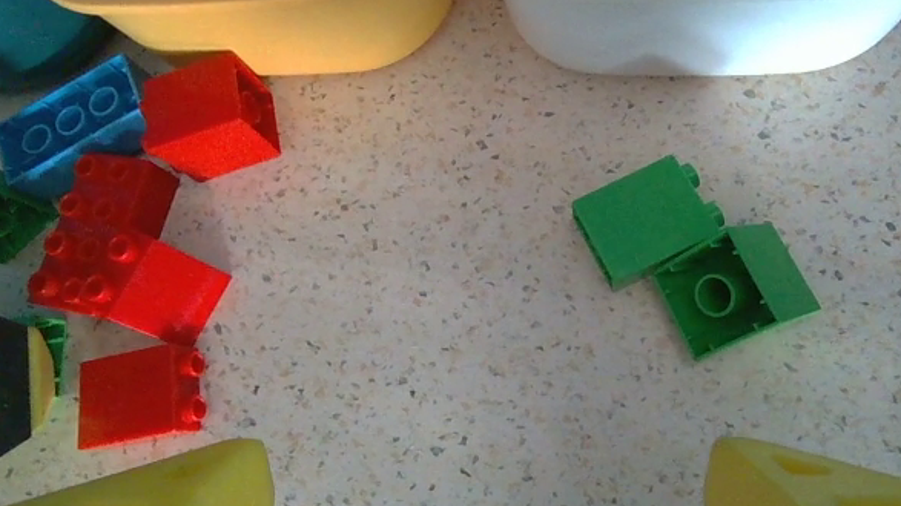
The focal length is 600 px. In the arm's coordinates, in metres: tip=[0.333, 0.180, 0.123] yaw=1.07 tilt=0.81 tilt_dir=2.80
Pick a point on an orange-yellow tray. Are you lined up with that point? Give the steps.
Orange-yellow tray: pixel (292, 25)
Spot straight below the gripper: (541, 462)
Error right in the picture ≈ -0.076 m
Error up in the picture ≈ 0.142 m
Picture right, in the arm's axes = (cos(yaw), sin(yaw)) = (cos(1.07), sin(1.07)) = (0.480, 0.877)
Picture up, in the arm's axes = (-sin(yaw), cos(yaw)) = (-0.877, 0.480)
Move = error right × picture right + error up × picture up = -0.076 × (0.480, 0.877) + 0.142 × (-0.877, 0.480) = (-0.161, 0.002) m
New position = tip + move = (0.333, 0.180) + (-0.161, 0.002) = (0.172, 0.182) m
Distance to move = √((-0.161)² + 0.002²) = 0.161 m
Lined up (within 0.02 m)? 0.161 ≥ 0.02, so no
